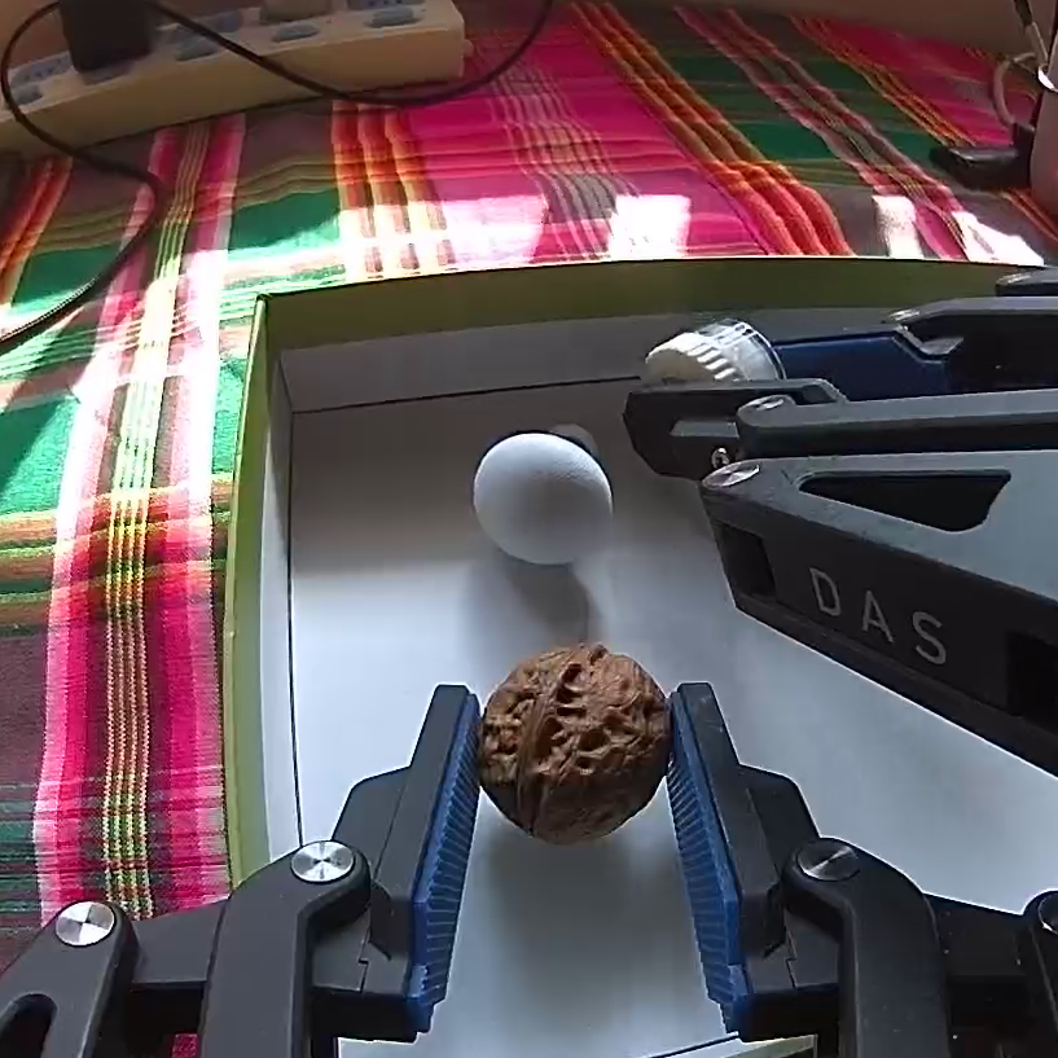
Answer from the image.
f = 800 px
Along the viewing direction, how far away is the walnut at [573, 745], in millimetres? 108 millimetres
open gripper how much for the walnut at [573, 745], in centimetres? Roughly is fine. 3 centimetres
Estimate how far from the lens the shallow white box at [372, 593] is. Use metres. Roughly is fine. 0.15 metres
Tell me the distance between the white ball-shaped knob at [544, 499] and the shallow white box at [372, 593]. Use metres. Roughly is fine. 0.04 metres
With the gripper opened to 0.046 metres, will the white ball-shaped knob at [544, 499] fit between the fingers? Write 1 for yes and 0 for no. 1
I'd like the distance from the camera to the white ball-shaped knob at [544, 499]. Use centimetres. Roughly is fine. 14 centimetres
